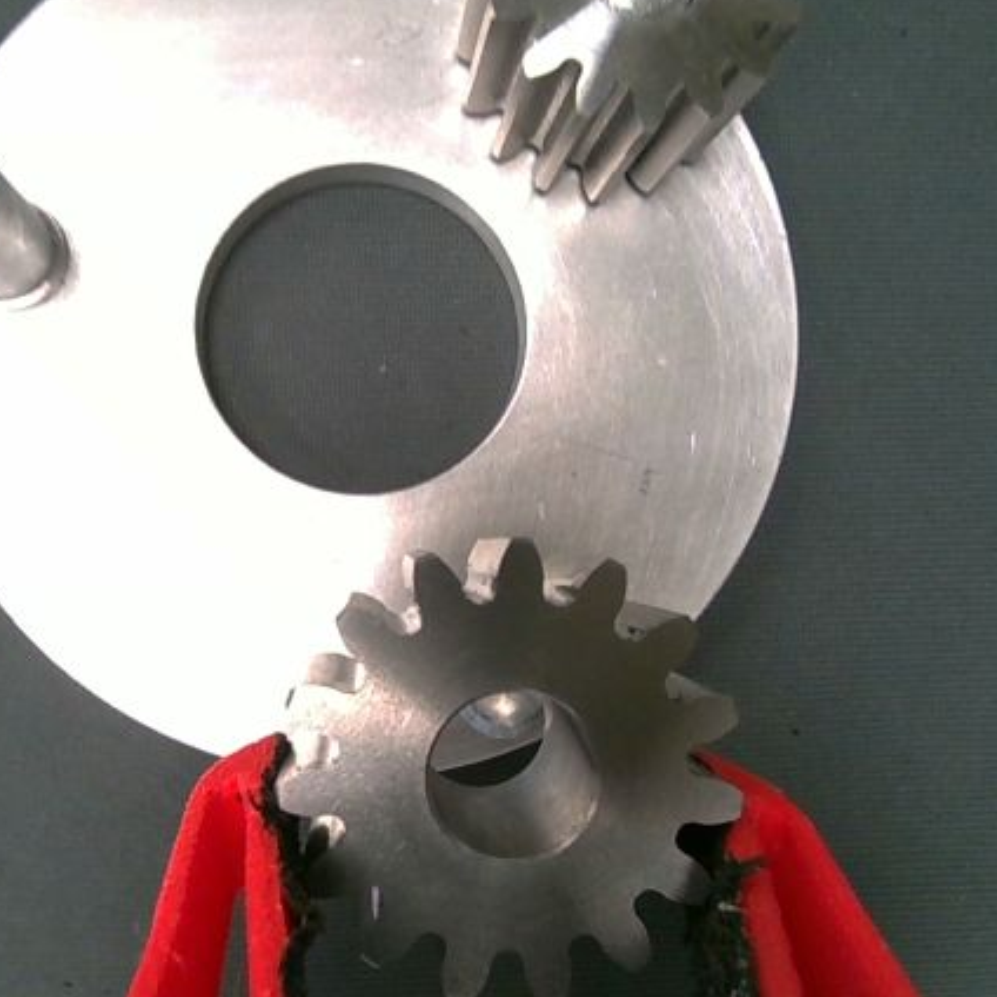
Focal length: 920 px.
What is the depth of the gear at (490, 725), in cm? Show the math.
Real span ~ 3.7 cm
Edge pixels: (410, 563), (600, 944)
Span in the image = sqrt((600 - 410)**2 + (944 - 563)**2) = 426 px
Distance from the camera = focal length * real span / span in the image = 920 * 3.7 / 426 = 8.0 cm
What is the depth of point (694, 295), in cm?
13.7
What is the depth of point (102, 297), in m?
0.131
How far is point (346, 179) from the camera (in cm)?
13.7
